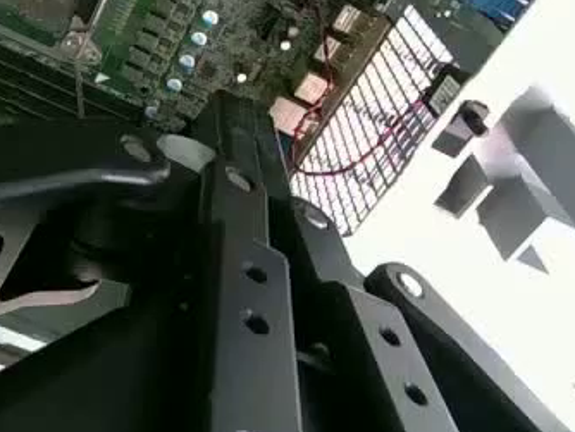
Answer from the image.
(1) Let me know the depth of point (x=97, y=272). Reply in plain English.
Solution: From where the picture was taken, point (x=97, y=272) is about 109 millimetres away.
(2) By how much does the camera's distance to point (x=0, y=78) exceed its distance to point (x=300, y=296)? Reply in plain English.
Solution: Point (x=0, y=78) is more remote from the camera than point (x=300, y=296) by 237 millimetres.
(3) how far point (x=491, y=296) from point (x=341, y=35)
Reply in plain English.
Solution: Taking depth into account, point (x=491, y=296) and point (x=341, y=35) are 239 millimetres apart.
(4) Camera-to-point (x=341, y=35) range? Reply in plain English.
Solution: From the viewpoint of this photo, point (x=341, y=35) is 339 millimetres away.
